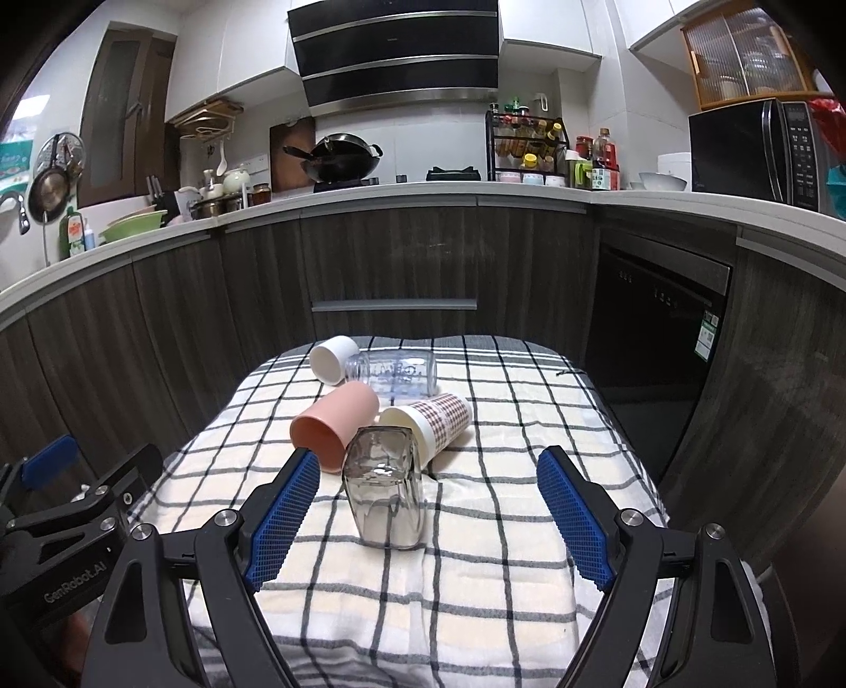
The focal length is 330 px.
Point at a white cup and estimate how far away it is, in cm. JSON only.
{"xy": [333, 358], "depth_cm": 48.8}
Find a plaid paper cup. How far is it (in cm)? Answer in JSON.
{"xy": [431, 424], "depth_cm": 32.7}
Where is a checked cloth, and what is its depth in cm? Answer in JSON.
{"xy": [476, 530], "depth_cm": 26.9}
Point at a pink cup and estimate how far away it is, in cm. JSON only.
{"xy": [333, 426], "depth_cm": 31.6}
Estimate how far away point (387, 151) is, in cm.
133.8
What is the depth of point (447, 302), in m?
1.089
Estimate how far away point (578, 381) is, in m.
0.494
